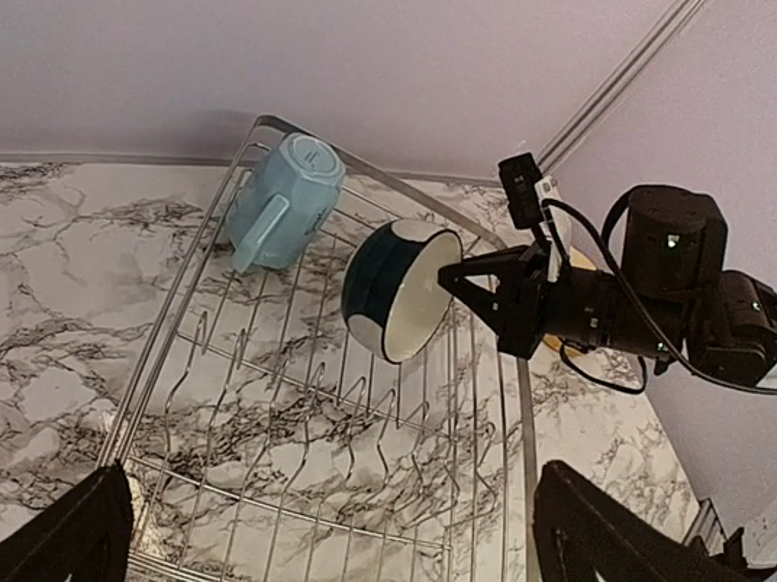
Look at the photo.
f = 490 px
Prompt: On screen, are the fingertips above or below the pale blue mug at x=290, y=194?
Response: Below

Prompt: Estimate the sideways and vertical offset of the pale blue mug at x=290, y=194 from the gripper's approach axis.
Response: Left by 31 mm and down by 41 mm

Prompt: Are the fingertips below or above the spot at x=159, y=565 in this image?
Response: Above

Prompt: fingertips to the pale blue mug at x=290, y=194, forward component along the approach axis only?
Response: Approx. 314 mm

